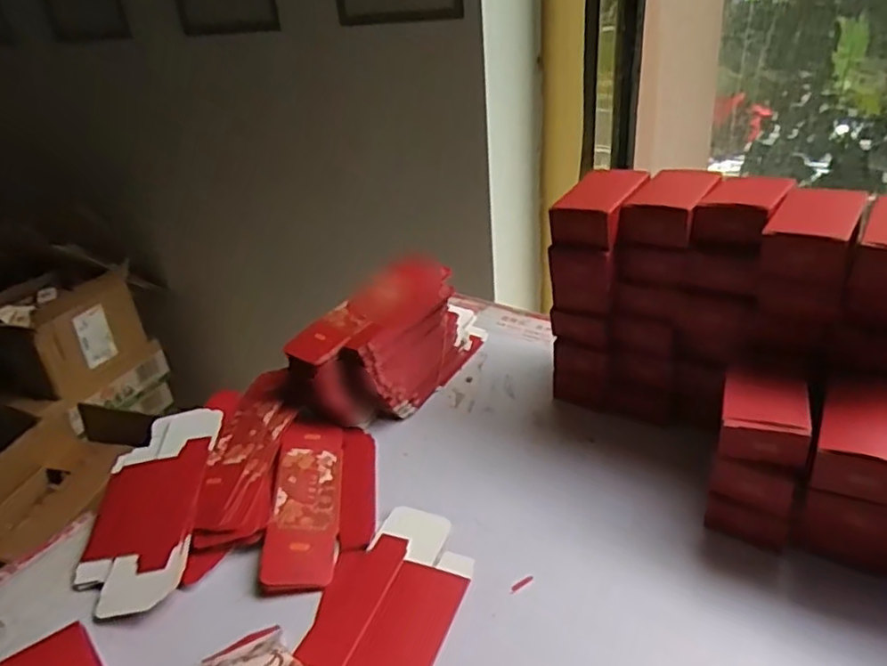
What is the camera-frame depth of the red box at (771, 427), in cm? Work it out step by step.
Edge pixels: (721, 413), (812, 427)
Real size across the line of sight ≈ 6.2 cm
Size in pixels = √((812 - 721)² + (427 - 413)²) = 92 px
Focal length ≈ 660 px
Distance from the camera = focal length · real size / size in pixels = 660 · 6.2 / 92 = 44.5 cm
